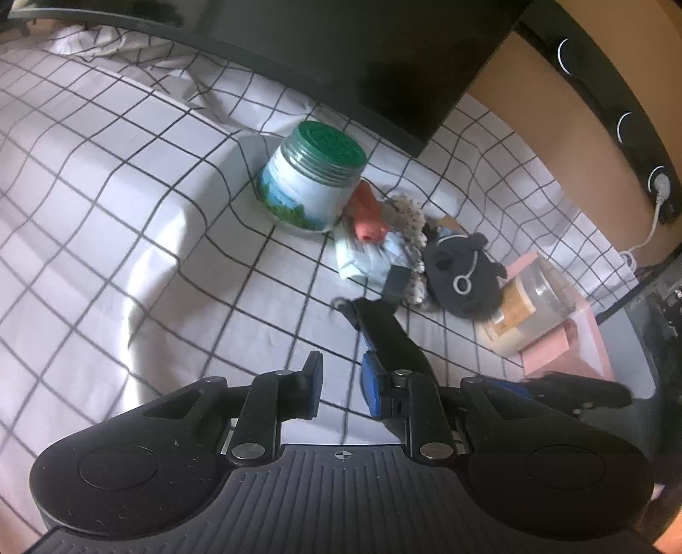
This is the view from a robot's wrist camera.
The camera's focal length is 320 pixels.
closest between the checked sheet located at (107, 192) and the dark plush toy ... the checked sheet
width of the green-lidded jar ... 0.075 m
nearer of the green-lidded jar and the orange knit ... the green-lidded jar
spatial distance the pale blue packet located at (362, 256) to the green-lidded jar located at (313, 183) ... 0.084 m
